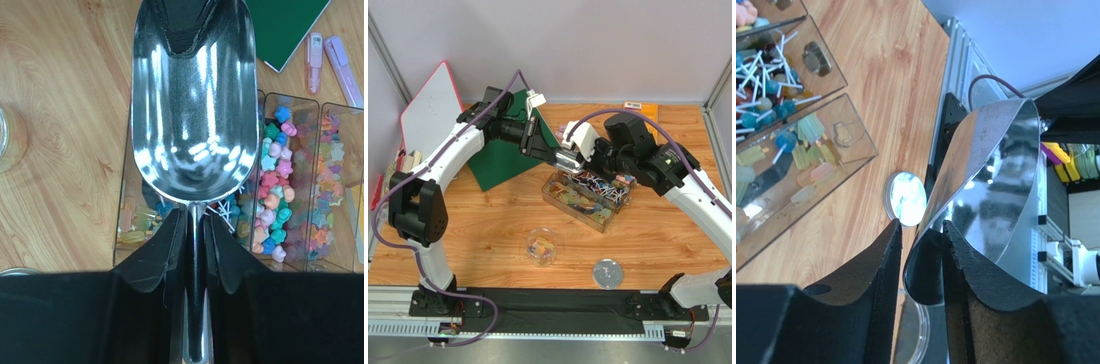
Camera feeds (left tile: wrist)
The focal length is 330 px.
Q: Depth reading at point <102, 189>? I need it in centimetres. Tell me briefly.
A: The camera sees point <102, 189> at a depth of 41.1 cm.
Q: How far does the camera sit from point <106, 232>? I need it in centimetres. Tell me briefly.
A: The depth at point <106, 232> is 41.5 cm.
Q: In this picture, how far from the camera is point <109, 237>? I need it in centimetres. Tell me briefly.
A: The depth at point <109, 237> is 41.7 cm.
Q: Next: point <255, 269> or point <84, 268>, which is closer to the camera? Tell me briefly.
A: Depth-wise, of point <255, 269> and point <84, 268>, the nearer is point <255, 269>.
